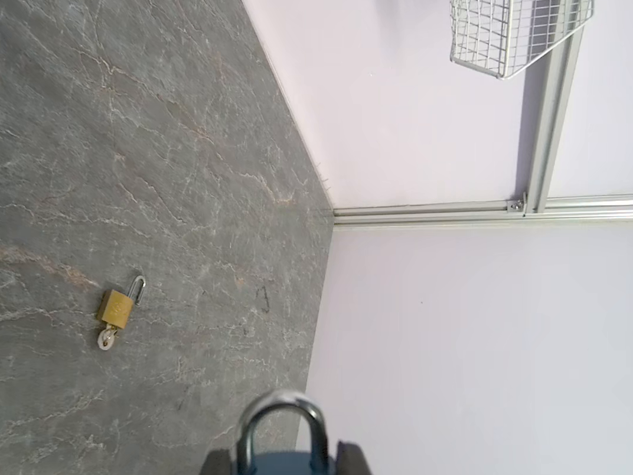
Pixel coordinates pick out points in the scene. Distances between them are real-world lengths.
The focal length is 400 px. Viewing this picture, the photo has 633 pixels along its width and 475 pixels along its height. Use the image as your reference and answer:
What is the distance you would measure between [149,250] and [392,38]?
0.451 metres

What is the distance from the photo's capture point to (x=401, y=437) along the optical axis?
0.703 meters

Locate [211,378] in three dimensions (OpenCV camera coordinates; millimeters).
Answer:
(-123, 154, 449)

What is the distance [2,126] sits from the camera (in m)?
0.238

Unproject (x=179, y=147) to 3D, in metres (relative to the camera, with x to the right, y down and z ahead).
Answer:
(-0.144, -0.088, 0.404)

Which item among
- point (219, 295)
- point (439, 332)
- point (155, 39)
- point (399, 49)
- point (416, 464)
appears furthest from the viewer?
point (439, 332)

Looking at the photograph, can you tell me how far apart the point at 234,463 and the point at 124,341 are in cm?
28.4

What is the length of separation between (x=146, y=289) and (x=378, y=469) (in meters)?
0.534

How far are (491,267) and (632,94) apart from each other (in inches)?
13.10

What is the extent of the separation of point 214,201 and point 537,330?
0.605 metres

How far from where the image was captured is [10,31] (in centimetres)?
24.3

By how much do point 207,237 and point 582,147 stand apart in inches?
24.16

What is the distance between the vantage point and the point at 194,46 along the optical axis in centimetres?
42.8

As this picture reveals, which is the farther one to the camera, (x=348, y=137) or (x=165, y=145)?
(x=348, y=137)

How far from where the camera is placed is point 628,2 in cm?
50.0

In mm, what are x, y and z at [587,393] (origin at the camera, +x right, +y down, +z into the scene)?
(425, 232, 677)

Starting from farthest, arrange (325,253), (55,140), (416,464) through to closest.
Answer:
(325,253), (416,464), (55,140)

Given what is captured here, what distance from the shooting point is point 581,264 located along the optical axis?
772 millimetres

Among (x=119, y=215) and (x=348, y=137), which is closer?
(x=119, y=215)

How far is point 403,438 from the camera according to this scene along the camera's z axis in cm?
70.3

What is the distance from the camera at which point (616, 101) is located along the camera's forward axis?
614mm

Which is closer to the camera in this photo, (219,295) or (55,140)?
(55,140)

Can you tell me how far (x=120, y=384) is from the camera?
32.4 centimetres
